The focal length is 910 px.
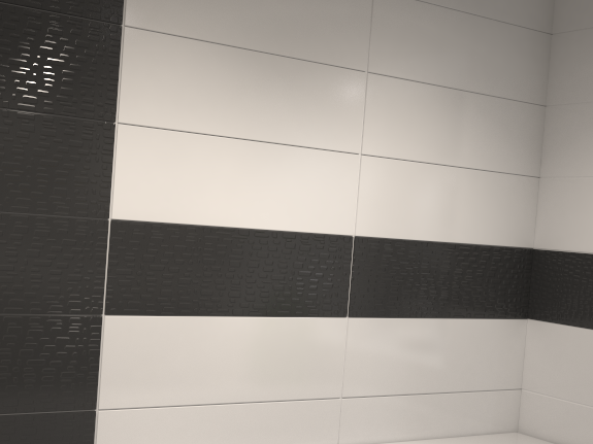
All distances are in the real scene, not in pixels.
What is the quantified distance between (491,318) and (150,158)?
5.10ft

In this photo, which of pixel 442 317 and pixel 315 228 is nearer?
pixel 315 228

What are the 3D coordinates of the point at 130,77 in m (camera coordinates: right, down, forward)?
(-0.48, -0.42, 2.65)

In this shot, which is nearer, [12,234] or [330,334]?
[12,234]

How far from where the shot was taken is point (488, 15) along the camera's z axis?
3451mm

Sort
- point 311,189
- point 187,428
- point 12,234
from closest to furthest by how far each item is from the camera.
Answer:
point 12,234
point 187,428
point 311,189

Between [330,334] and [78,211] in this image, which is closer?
[78,211]

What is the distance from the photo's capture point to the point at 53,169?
253cm

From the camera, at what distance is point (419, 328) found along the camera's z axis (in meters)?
3.33

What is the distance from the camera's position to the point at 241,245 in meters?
2.89

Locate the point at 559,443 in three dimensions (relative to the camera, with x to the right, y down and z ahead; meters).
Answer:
(0.99, 0.84, 3.47)

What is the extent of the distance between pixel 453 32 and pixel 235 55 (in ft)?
3.03

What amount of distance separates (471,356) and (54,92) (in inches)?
73.3

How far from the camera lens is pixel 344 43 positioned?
309cm

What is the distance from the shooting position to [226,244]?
2858mm

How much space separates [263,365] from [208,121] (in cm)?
81

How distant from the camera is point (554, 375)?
11.5 ft

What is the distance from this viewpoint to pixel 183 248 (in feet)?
9.10

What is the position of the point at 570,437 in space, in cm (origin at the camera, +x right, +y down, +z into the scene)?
(102, 81, 343)

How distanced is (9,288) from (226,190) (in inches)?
29.0

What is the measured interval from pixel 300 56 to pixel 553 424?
1.71 meters

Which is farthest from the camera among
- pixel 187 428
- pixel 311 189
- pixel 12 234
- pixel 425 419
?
pixel 425 419

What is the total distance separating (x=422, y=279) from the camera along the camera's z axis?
3.32 meters
